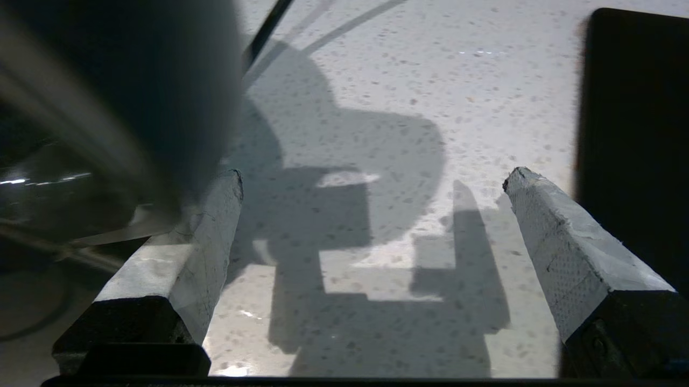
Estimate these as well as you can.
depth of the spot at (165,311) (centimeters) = 7.5
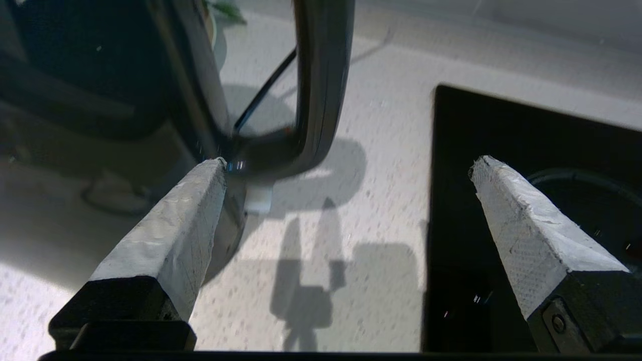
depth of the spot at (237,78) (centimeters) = 34.6
